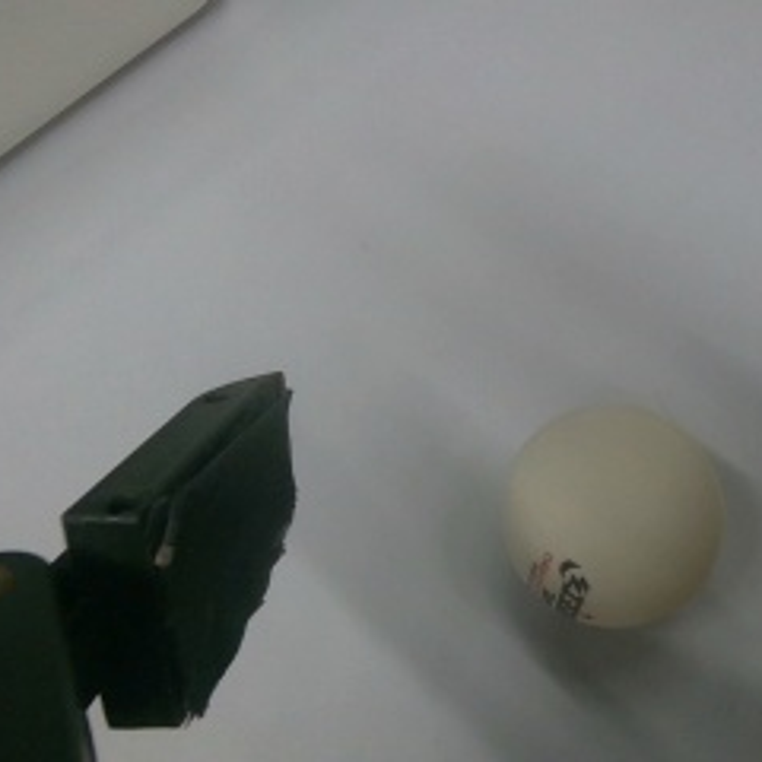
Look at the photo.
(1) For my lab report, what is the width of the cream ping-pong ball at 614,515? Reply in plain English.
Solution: I'd estimate 3.7 centimeters.
